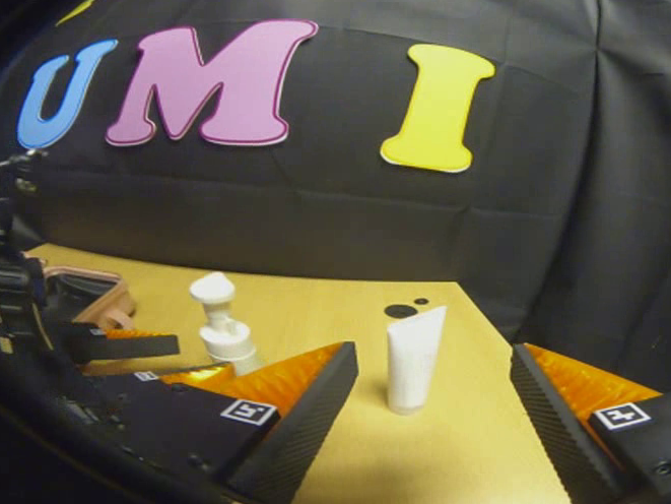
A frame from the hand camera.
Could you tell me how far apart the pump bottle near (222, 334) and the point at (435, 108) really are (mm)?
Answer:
491 millimetres
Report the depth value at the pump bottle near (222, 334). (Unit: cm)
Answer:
25.4 centimetres
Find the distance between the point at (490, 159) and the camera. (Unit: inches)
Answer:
20.2 inches
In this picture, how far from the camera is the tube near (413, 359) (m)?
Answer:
0.245 metres
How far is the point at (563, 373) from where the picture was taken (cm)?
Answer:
9.1 centimetres
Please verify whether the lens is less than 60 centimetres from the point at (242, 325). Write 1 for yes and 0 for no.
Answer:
1
